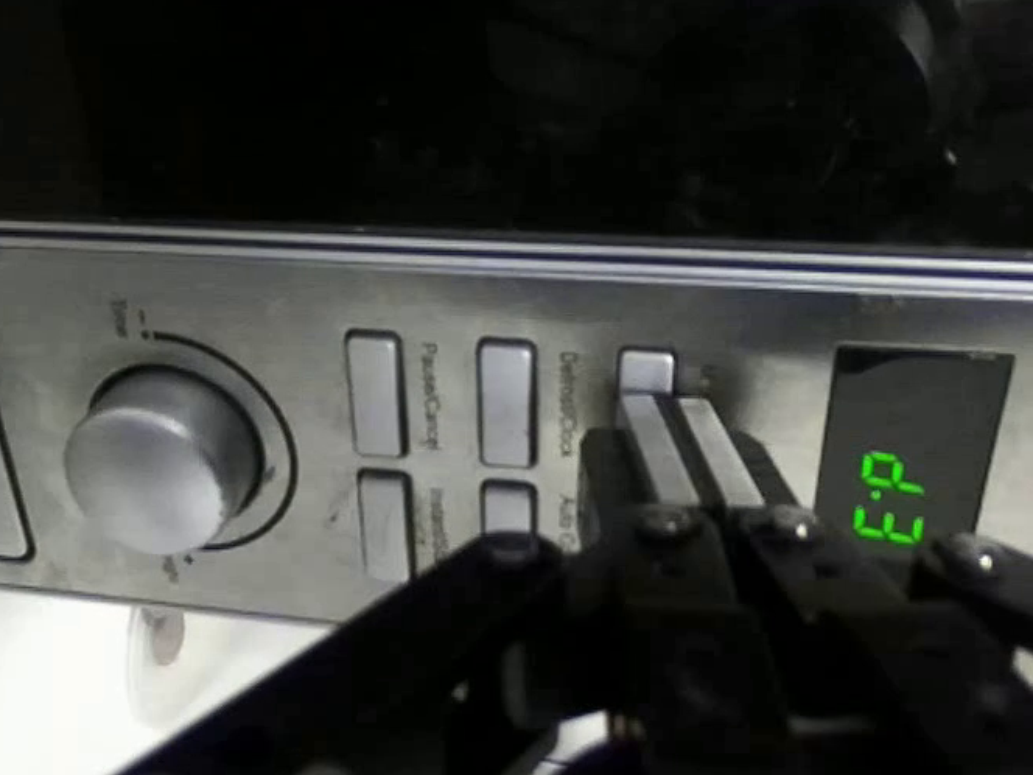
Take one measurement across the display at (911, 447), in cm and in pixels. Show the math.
True size ≈ 2.4 cm
Edge pixels: (824, 435), (991, 459)
Size in the image = √((991 − 824)² + (459 − 435)²) = 169 px
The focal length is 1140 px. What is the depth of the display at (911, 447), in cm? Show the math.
Depth = focal length × true size ÷ size in the image = 1140 × 2.4 ÷ 169 = 16.2 cm
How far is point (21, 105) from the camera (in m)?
0.176
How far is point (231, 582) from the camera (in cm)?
21.1
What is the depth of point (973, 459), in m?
0.167
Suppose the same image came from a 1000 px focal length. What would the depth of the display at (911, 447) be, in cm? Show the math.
Depth = focal length × true size ÷ size in the image = 1000 × 2.4 ÷ 169 = 14.2 cm
